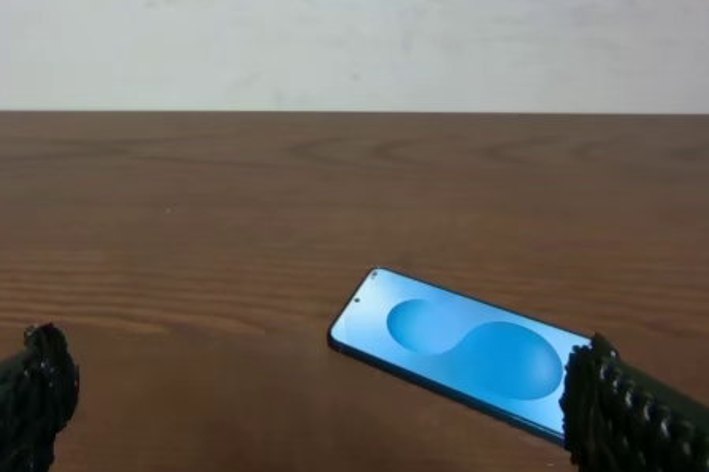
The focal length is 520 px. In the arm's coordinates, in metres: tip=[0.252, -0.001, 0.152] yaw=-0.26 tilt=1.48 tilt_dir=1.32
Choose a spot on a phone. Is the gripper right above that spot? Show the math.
Phone: pixel (454, 344)
Spot straight below the gripper: below the image
Gap right in the image ≈ 0.080 m
Gap up in the image ≈ 0.152 m
Image right, in the arm's axes = (cos(yaw), sin(yaw)) = (cos(-0.26), sin(-0.26)) = (0.966, -0.257)
Image up, in the arm's axes = (-sin(yaw), cos(yaw)) = (0.257, 0.966)
Move = gap right × image right + gap up × image up = 0.080 × (0.966, -0.257) + 0.152 × (0.257, 0.966) = (0.116, 0.126) m
New position = tip + move = (0.252, -0.001) + (0.116, 0.126) = (0.368, 0.125) m
Length of the move = √(0.116² + 0.126²) = 0.171 m
Lined up (within 0.02 m)? 0.171 ≥ 0.02, so no
